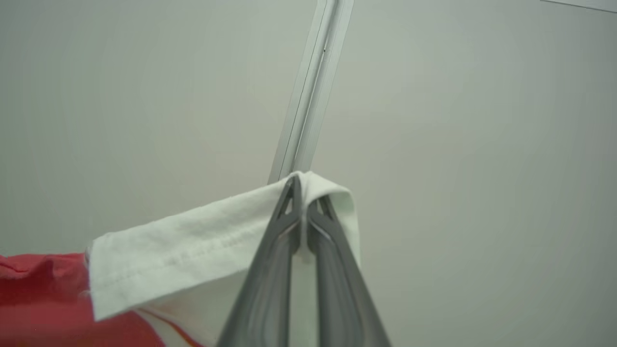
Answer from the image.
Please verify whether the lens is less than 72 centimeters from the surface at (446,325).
Yes
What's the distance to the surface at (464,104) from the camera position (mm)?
457 millimeters
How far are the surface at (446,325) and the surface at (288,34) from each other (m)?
0.65 meters
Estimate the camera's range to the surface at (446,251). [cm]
42 centimeters
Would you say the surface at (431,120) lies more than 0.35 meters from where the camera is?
Yes
